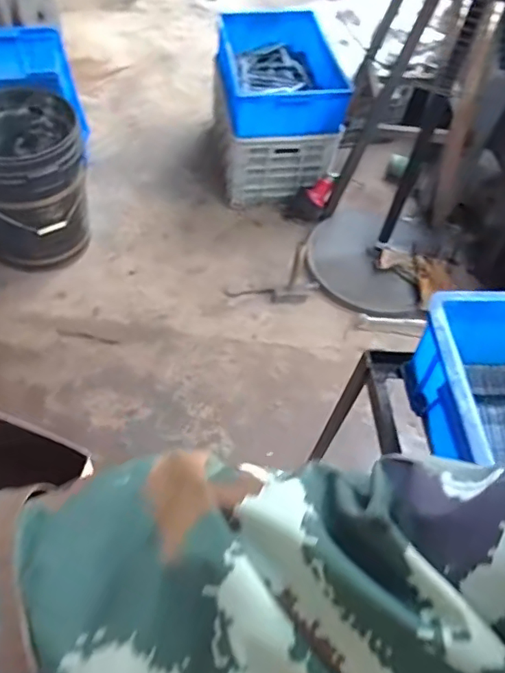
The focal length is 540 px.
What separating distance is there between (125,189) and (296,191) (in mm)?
656

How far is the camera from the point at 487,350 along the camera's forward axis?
0.73 meters

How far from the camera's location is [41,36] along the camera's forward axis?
1.54m

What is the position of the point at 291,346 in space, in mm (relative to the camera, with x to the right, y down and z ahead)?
(109, 28, 1606)

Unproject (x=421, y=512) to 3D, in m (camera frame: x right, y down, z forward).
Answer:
(0.057, 0.060, 0.191)

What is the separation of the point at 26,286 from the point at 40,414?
538mm

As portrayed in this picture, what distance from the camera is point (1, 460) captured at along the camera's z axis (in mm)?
515

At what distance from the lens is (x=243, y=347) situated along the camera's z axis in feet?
5.22

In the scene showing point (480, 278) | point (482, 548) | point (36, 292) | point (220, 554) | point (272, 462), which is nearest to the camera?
point (482, 548)

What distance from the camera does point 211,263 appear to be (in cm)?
175.8

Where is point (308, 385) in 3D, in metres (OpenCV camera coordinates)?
(0.152, 0.138, 1.533)

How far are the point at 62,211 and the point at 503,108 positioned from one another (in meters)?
1.35

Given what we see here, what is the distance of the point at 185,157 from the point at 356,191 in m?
0.68

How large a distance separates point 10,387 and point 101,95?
1.62 m

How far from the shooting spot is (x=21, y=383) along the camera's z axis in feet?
4.62

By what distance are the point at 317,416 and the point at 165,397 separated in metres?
0.42

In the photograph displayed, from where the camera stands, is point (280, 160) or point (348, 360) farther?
point (280, 160)

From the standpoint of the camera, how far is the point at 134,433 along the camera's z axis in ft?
4.47

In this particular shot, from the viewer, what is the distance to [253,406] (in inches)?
58.19

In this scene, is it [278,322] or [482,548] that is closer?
[482,548]

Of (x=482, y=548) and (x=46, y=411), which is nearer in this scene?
(x=482, y=548)

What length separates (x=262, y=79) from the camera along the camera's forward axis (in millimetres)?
1930

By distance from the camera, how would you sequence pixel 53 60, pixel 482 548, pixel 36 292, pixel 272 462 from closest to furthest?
pixel 482 548 < pixel 272 462 < pixel 53 60 < pixel 36 292
